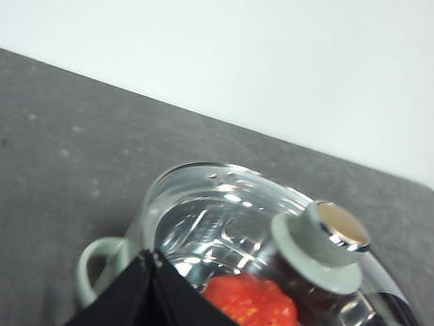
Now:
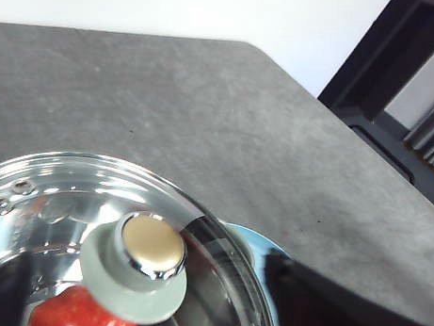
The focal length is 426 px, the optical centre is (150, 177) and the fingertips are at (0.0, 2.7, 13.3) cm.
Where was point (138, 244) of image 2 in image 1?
[328, 219]
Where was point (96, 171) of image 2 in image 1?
[280, 202]
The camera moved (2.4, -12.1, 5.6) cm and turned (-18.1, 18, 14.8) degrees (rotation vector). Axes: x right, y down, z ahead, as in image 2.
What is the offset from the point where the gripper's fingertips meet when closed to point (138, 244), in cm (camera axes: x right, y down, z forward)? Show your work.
Match in image 1: (328, 219)
Lens distortion: small
With the camera's turn undone = (328, 219) rotated by (18.1, -18, -14.8) degrees = (176, 57)
Shift in y = 57 − 244 = -187 px
Pixels from centre = 57 − 177 = -120 px
Depth = (focal length × move down − pixels from centre × move ahead) / shift = (426 × (-12.1) − (-120) × 5.6) / (-187) = (-5154.6 − (-672)) / (-187) = -4482.6 / (-187) = 24.0 cm
Right of the camera = (x − centre x) × depth / focal length = (138 − 150) × 24.0 / 426 = -0.7 cm
Down from the camera = (y − centre y) × depth / focal length = (244 − 177) × 24.0 / 426 = 3.8 cm
Offset = (right, down, depth) − fingertips = (-0.7, 3.8, 24.0) − (0.0, 2.7, 13.3) = (-0.7, 1.1, 10.7) cm
Would the fingertips close on that exact spot? no
